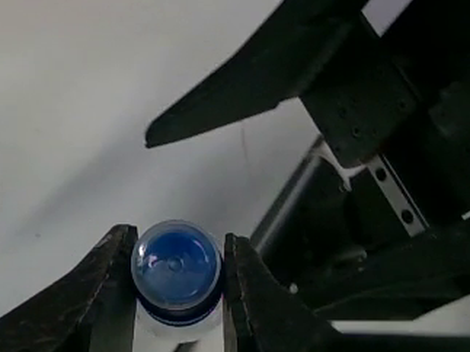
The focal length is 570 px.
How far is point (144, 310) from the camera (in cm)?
11.8
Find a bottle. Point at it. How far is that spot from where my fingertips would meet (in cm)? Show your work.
Where the fingertips would meet: pixel (180, 243), depth ~ 14.9 cm
Bottle: pixel (176, 258), depth ~ 11.0 cm
Ahead = object depth - fingertip depth = 11.0 - 14.9 = -3.9 cm
Right of the fingertips ~ 0.1 cm
Down from the fingertips ~ -0.2 cm
Straight-line distance = sqrt(ahead**2 + right**2 + down**2) = sqrt((-3.9)**2 + 0.1**2 + (-0.2)**2) = 3.9 cm
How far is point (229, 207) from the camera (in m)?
0.539
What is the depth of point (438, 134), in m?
0.213
